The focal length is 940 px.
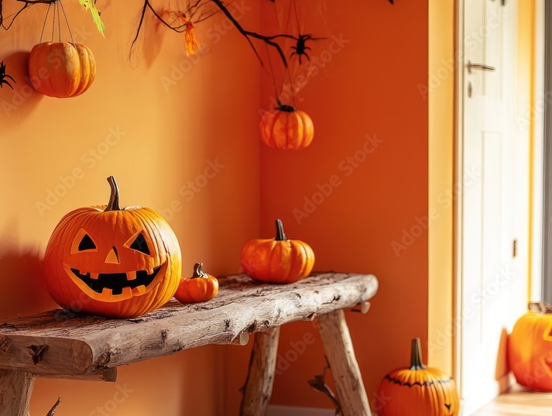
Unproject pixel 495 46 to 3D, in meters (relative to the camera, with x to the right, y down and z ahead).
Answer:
(0.90, -0.67, 3.92)

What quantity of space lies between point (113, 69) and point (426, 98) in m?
1.16

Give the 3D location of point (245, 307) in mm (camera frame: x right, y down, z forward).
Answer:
(-82, 264, 2482)

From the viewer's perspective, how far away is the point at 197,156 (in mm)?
3084

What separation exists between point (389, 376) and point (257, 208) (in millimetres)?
793

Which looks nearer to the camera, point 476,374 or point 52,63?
point 52,63

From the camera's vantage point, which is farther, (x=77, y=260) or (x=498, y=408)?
(x=498, y=408)

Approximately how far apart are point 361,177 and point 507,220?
1.01 metres

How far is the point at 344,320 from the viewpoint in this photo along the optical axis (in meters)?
3.05

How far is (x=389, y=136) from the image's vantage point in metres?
3.35

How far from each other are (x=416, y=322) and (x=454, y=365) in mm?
279

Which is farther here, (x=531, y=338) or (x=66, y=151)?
(x=531, y=338)

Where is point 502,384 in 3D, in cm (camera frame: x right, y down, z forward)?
(95, 74, 398)

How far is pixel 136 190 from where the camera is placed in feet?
9.06

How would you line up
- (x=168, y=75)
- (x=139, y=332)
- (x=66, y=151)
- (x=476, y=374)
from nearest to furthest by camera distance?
(x=139, y=332) → (x=66, y=151) → (x=168, y=75) → (x=476, y=374)

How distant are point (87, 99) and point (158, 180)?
42cm

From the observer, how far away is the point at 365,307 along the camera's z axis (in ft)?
10.3

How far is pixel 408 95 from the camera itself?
10.9ft

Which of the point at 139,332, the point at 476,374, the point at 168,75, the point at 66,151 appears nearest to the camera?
the point at 139,332

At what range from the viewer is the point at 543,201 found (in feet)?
17.2

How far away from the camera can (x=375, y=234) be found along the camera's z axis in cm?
338

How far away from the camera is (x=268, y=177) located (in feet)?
11.6

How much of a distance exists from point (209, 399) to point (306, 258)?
632 millimetres
